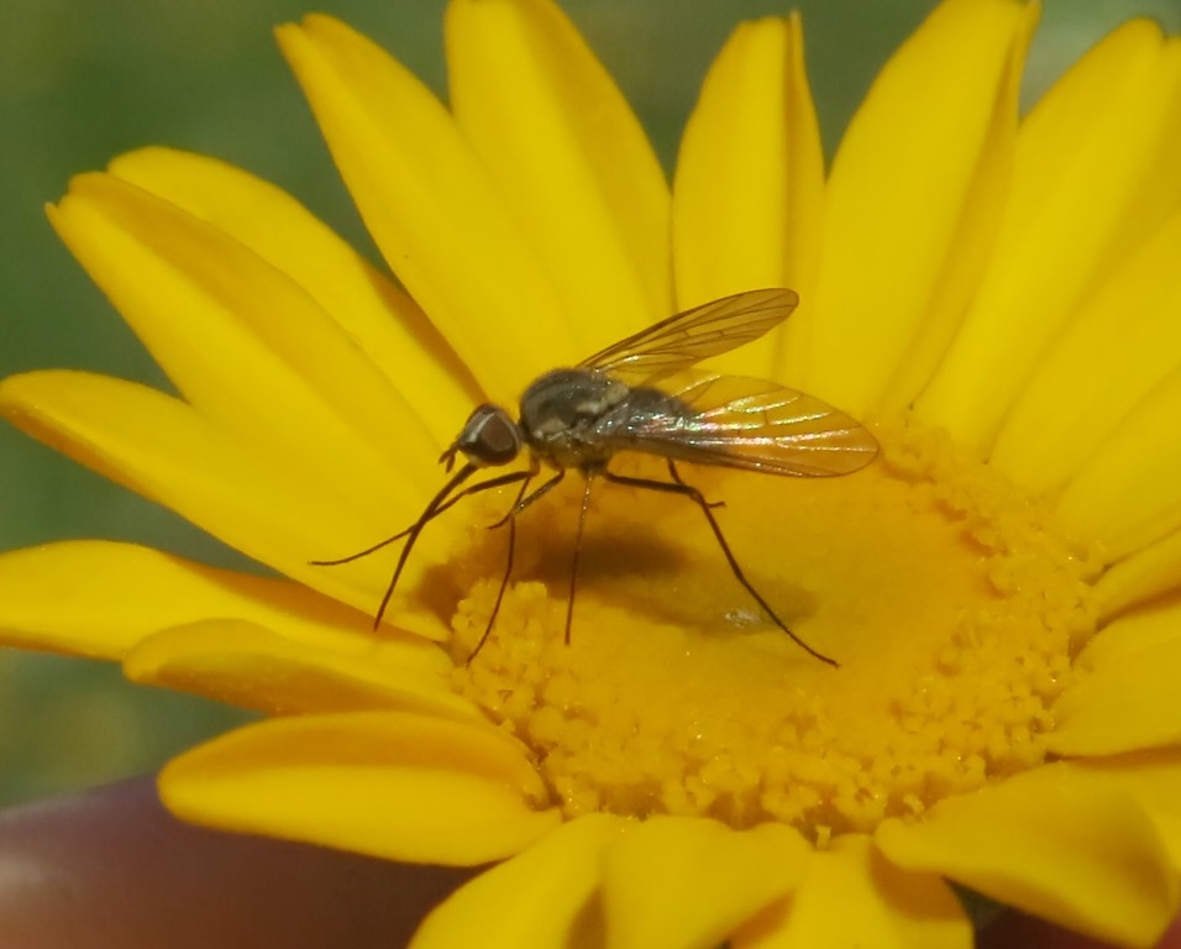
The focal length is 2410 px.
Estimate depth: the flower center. 4.7 cm
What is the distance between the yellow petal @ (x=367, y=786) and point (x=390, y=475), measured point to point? 1.1 cm
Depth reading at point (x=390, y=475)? 5.1 cm
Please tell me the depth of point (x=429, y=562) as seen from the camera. 5.0 cm
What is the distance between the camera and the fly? 4.9 cm
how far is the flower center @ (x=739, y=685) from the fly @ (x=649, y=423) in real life 0.6 cm
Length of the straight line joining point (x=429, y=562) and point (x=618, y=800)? 0.8 cm
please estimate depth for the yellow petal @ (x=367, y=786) 4.1 cm
